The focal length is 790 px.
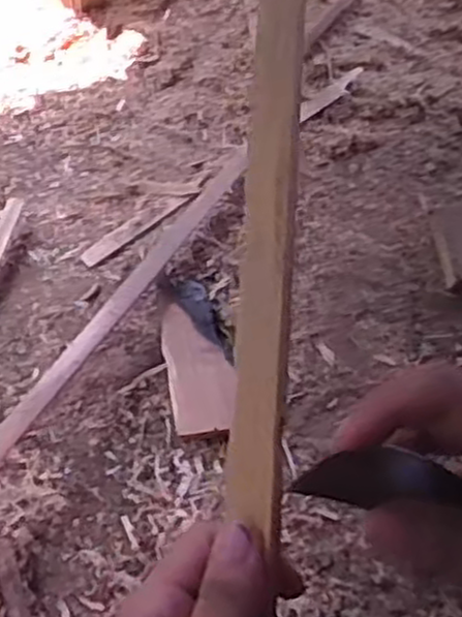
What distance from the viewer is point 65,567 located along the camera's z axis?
0.774m

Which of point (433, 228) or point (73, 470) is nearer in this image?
point (73, 470)

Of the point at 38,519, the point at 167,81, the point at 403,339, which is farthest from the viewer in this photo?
the point at 167,81

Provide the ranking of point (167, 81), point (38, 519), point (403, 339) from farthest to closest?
point (167, 81)
point (403, 339)
point (38, 519)

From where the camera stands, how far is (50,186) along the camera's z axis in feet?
3.336

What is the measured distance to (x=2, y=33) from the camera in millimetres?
1194

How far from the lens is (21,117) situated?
106.7 cm

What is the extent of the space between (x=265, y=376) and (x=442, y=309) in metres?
0.693

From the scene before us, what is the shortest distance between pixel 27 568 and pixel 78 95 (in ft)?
2.085

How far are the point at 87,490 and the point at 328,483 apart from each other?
585mm

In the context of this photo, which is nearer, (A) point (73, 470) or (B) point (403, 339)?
(A) point (73, 470)

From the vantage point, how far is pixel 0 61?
3.744ft

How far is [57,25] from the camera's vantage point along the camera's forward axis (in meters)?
1.169

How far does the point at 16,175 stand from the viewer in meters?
1.018

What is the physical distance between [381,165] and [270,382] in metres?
0.848

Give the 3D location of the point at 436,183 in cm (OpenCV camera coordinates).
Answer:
(27.2, -17.0, 108.7)

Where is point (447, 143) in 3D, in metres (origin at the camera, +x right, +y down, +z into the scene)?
(0.293, -0.229, 1.109)

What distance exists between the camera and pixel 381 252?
0.994 m

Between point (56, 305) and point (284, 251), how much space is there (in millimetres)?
649

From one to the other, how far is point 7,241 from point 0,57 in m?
0.377

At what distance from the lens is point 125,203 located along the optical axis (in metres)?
1.001

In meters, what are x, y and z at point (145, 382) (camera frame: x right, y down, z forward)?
(-0.096, 0.080, 0.882)

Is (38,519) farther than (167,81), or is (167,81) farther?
(167,81)
